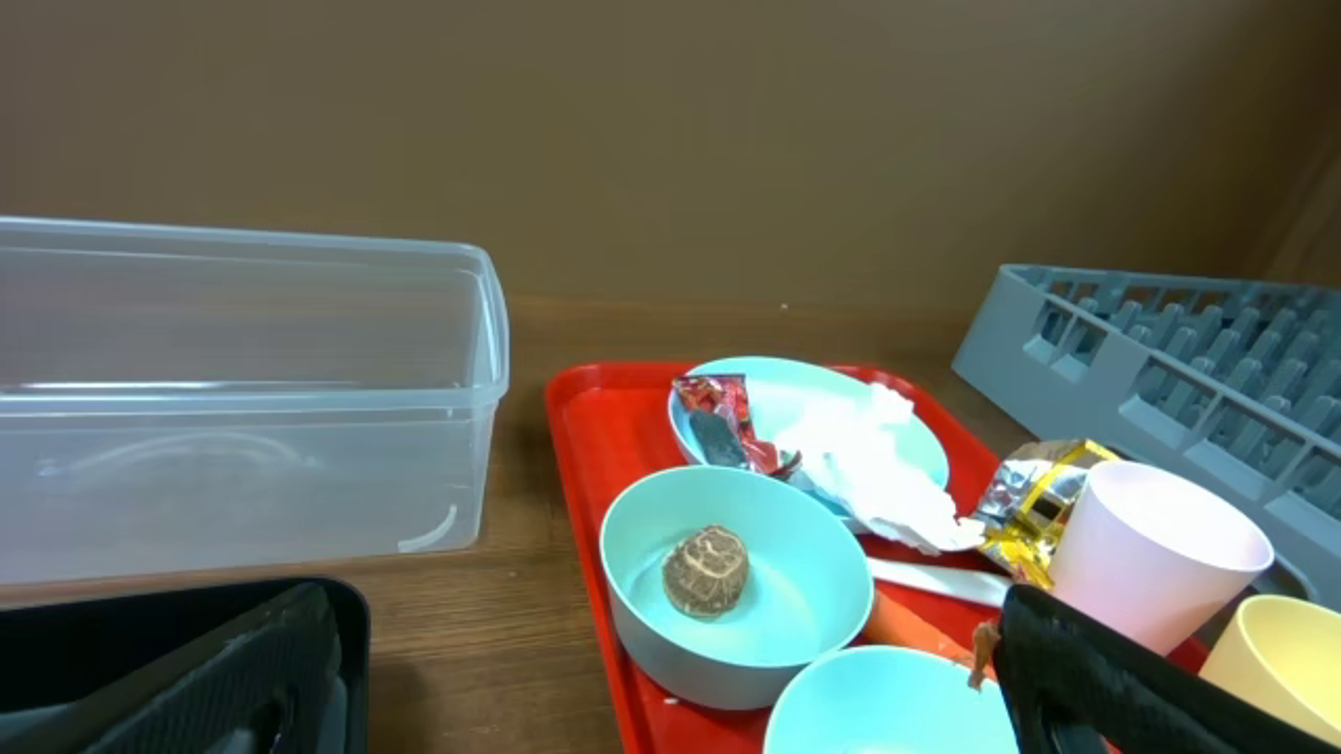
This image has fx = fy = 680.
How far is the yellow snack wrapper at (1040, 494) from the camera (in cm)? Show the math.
True span ~ 7.7 cm
Edge pixels: (1003, 567), (1068, 440)
Span in pixels = sqrt((1068 - 1003)**2 + (567 - 440)**2) = 143 px
Distance = focal length * true span / span in pixels = 680 * 7.7 / 143 = 36.6 cm
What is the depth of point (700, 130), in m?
0.586
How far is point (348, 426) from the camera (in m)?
0.269
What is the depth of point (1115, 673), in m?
0.070
